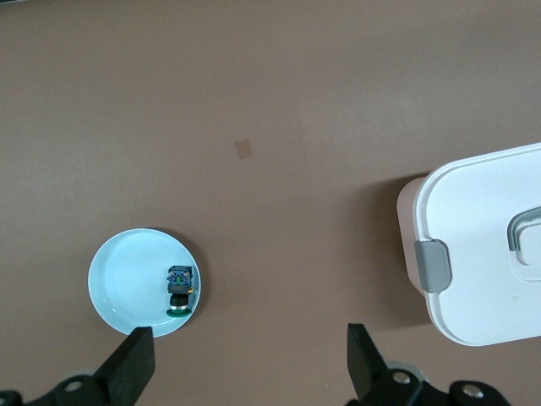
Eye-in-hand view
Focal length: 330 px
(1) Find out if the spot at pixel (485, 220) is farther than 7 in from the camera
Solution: Yes.
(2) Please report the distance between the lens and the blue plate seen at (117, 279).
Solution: ~21.6 in.
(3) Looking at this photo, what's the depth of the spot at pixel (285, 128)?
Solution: ~20.9 in.
